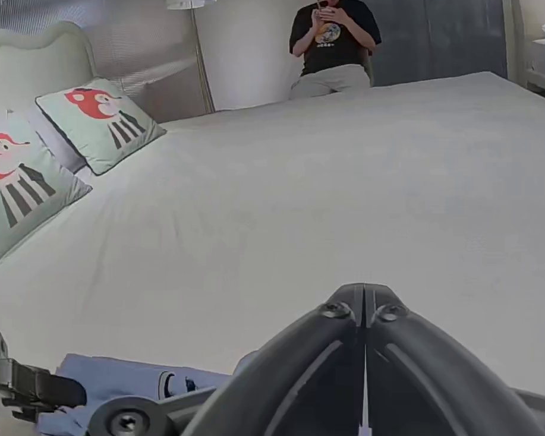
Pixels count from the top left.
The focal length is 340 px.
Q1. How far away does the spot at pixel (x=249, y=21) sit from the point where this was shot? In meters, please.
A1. Its depth is about 2.665 m.

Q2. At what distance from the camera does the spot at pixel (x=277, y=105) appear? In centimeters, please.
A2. About 140.0 cm.

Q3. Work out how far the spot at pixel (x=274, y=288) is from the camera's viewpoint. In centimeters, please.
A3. About 44.0 cm from the camera.

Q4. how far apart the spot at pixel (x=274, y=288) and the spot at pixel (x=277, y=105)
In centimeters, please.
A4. Looks like 111.4 cm.

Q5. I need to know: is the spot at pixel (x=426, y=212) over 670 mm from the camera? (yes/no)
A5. No

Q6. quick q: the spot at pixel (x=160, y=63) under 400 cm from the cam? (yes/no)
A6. Yes

